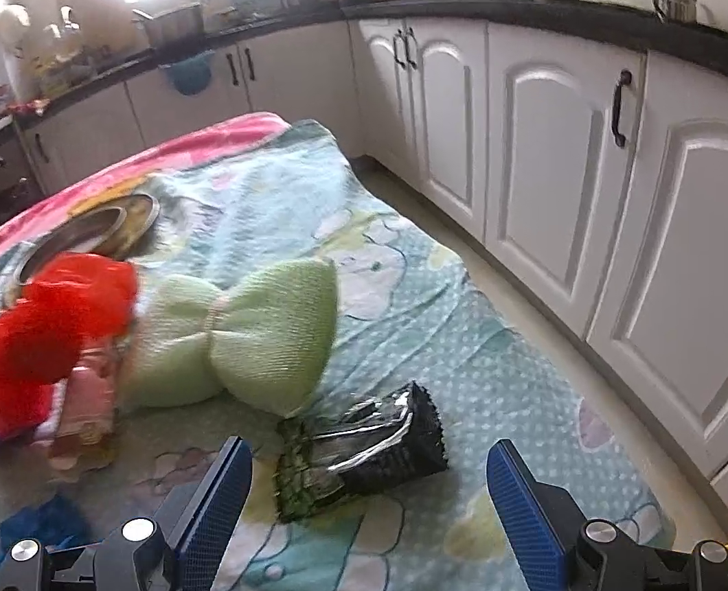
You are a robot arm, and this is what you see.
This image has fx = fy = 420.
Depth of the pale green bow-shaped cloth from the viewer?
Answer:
19 centimeters.
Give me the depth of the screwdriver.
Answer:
I can't spot any screwdriver.
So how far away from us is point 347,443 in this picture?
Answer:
That's 16 centimeters.
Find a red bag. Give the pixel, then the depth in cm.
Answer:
47,330, 17 centimeters
